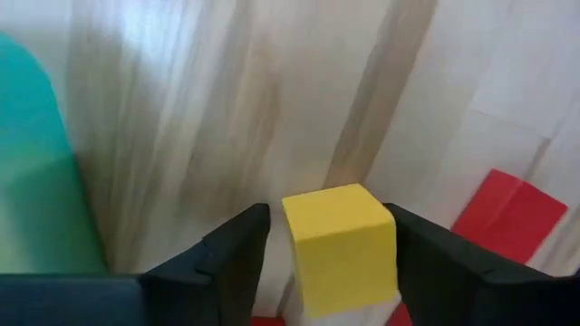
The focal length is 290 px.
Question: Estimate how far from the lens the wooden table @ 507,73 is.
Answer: 0.102 m

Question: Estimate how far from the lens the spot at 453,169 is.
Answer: 0.111 m

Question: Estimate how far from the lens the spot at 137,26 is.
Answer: 0.081 m

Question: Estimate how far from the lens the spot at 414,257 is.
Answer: 0.079 m

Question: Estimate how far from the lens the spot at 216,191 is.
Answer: 0.101 m

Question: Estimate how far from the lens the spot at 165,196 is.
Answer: 0.099 m

